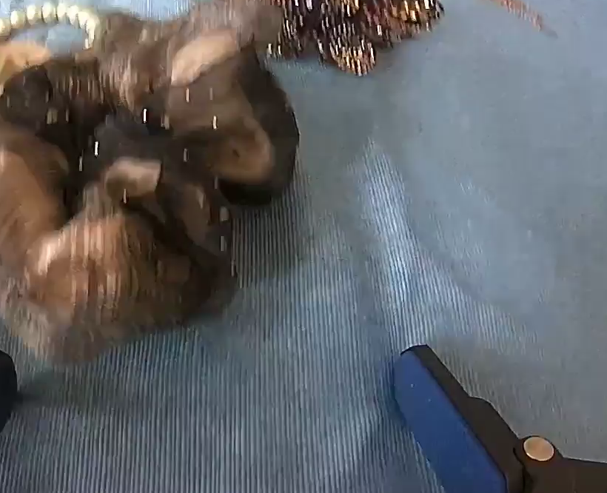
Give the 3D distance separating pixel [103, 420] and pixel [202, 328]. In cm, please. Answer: Around 3.5 cm.
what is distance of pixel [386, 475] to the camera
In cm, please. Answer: Looks like 9.9 cm.
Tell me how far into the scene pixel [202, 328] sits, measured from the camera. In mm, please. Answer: I'd say 114 mm.
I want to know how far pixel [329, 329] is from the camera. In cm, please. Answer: Estimated at 11.8 cm.
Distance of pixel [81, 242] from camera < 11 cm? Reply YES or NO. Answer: YES
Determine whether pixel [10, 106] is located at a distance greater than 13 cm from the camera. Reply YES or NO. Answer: NO
